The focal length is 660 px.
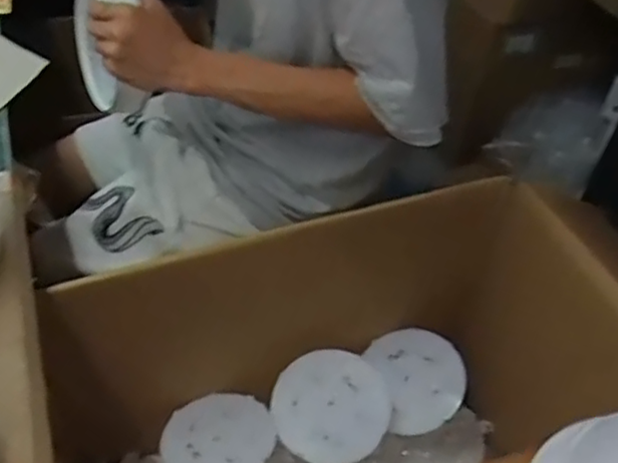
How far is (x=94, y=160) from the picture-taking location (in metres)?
0.932

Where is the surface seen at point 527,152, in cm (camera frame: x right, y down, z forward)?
(48.3, -17.7, 152.2)

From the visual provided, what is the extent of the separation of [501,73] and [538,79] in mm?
104

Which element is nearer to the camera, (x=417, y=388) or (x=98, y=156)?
(x=417, y=388)

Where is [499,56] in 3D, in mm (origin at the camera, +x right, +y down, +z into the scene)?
(437, -406, 1568)

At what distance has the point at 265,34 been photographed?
71.8 cm

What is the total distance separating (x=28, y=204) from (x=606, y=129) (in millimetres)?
1297

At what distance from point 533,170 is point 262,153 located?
3.105 feet

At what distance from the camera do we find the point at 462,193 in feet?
2.325

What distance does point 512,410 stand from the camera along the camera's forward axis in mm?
836

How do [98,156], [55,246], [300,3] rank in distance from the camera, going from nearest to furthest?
[300,3]
[55,246]
[98,156]

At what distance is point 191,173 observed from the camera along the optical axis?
80.2 cm

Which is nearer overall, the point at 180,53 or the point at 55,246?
the point at 180,53

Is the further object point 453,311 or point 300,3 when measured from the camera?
point 453,311

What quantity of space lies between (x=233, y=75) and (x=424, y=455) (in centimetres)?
54.4

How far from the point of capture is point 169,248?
0.778m

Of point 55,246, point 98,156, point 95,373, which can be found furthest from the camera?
point 98,156

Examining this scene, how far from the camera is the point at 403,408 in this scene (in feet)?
2.663

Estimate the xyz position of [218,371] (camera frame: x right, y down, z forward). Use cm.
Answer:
(-11.4, 17.5, 82.2)

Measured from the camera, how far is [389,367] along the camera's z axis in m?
0.835

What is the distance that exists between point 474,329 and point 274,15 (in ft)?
1.410

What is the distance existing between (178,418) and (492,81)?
1225mm

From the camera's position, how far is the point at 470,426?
865mm
